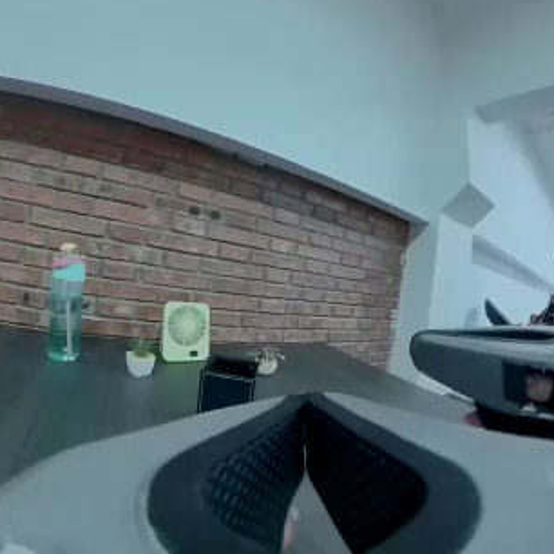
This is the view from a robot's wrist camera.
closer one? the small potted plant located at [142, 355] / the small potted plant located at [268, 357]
The small potted plant located at [142, 355] is nearer.
